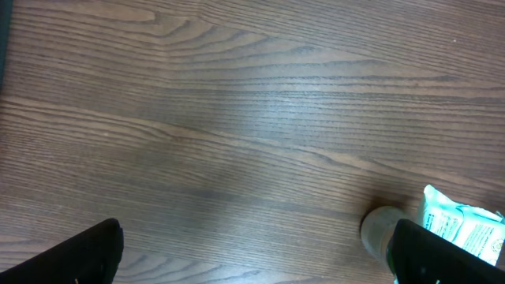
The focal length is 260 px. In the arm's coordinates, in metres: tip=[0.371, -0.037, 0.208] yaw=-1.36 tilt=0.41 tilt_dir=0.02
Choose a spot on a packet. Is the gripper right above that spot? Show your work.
Packet: at (465, 224)
Where the gripper would land: (237, 160)
Offset right in the image ≈ 0.193 m
Offset up in the image ≈ -0.040 m
Image right, in the arm's axes = (cos(yaw), sin(yaw)) = (cos(-1.36), sin(-1.36)) = (0.209, -0.978)
Image up, in the arm's axes = (-sin(yaw), cos(yaw)) = (0.978, 0.209)
Move = offset right * image right + offset up * image up = 0.193 * (0.209, -0.978) + (-0.040) * (0.978, 0.209) = (0.001, -0.197) m
Target = tip + move = (0.371, -0.037) + (0.001, -0.197) = (0.372, -0.234) m
Distance to move = sqrt(0.001^2 + (-0.197)^2) = 0.197 m
Lined up (within 0.02 m)? 0.197 >= 0.02, so no
